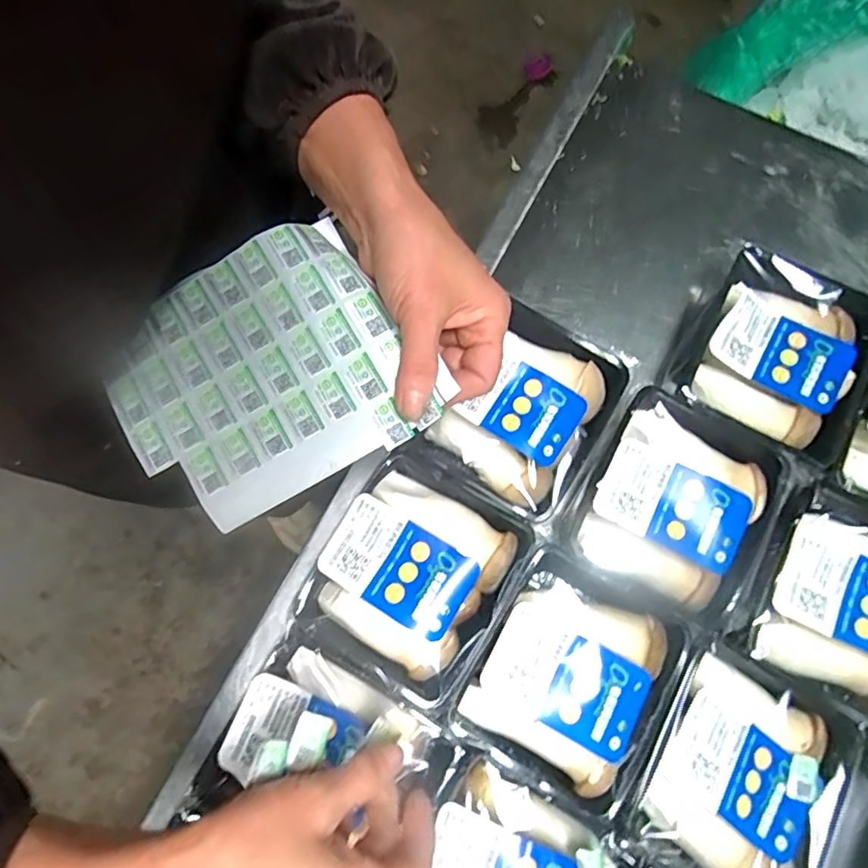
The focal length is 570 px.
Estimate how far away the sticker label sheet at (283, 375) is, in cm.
31.4
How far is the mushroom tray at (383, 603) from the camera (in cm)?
39.8
